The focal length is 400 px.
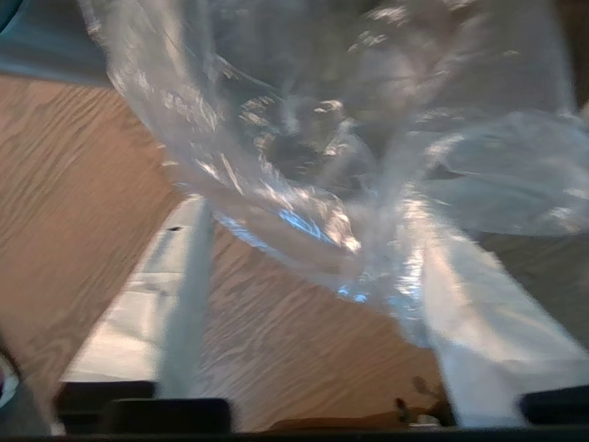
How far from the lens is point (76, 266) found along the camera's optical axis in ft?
1.98

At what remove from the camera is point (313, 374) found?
0.57 metres

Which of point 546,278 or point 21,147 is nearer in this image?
point 546,278

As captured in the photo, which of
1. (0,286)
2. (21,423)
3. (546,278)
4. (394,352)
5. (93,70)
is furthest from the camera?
(21,423)

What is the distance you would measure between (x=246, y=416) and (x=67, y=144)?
0.49 m

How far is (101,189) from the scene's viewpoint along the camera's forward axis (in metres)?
0.56

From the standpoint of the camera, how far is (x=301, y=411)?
0.60 metres

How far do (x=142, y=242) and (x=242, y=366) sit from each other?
0.781 feet

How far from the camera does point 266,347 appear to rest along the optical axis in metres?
0.58

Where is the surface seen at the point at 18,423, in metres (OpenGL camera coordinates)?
(-0.541, -0.397, -0.735)

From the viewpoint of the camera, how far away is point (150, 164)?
1.738 feet

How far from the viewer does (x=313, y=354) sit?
0.57 metres

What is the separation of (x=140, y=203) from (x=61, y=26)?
1.118 ft

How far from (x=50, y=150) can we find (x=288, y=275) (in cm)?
38.9

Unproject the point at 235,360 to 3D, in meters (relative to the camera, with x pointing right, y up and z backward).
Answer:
(-0.089, -0.210, -0.593)

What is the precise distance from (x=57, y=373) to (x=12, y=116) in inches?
17.32

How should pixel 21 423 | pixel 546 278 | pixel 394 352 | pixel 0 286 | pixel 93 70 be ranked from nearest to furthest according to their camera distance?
pixel 93 70, pixel 546 278, pixel 394 352, pixel 0 286, pixel 21 423

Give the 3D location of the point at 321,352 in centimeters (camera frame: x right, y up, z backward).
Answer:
(3.7, -18.6, -56.3)

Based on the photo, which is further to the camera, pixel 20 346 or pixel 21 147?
pixel 20 346

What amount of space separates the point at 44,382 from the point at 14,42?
0.69 metres

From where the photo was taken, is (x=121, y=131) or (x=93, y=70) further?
(x=121, y=131)

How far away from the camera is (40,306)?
642 mm

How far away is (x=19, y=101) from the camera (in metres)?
0.54
